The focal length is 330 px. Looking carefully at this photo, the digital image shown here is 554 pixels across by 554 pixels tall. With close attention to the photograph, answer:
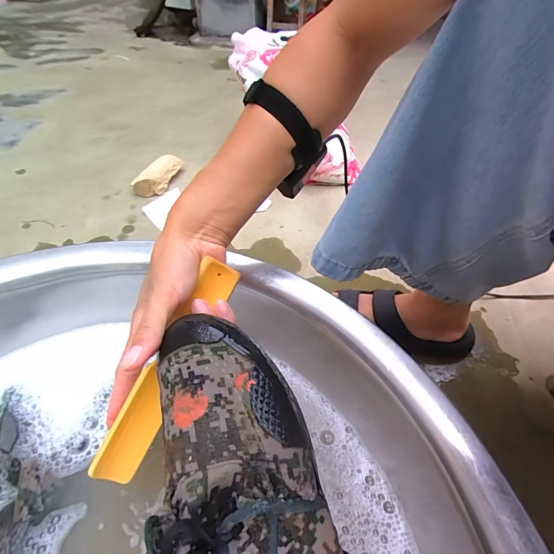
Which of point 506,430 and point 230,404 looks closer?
point 230,404

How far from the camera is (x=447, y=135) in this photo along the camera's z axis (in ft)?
0.888

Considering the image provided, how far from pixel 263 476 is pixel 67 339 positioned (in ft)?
1.095

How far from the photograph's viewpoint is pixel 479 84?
8.79 inches

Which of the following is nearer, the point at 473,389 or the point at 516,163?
the point at 516,163

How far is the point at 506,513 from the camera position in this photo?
0.234 m

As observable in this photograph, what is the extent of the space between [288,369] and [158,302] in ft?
0.688

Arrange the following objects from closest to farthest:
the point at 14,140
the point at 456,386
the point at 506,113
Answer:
the point at 506,113 → the point at 456,386 → the point at 14,140

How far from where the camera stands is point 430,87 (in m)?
0.234

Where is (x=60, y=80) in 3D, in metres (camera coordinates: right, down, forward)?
(-0.849, -0.770, 1.310)

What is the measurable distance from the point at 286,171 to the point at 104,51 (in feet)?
5.894

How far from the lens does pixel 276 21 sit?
66.07 inches

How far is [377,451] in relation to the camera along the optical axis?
364 millimetres

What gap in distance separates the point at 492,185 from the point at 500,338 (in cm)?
43.1

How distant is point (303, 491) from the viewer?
0.209 metres

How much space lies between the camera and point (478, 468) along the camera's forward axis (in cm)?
25.4

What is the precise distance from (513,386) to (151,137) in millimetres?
1076

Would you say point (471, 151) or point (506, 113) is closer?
point (506, 113)

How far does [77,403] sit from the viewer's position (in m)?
0.375

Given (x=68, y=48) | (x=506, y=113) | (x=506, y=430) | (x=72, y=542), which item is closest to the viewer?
(x=506, y=113)

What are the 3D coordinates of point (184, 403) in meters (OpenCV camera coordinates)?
(-0.065, 0.089, 0.236)

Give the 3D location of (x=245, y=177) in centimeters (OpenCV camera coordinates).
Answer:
(-3.0, -9.4, 31.5)

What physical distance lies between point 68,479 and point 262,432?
23.9cm
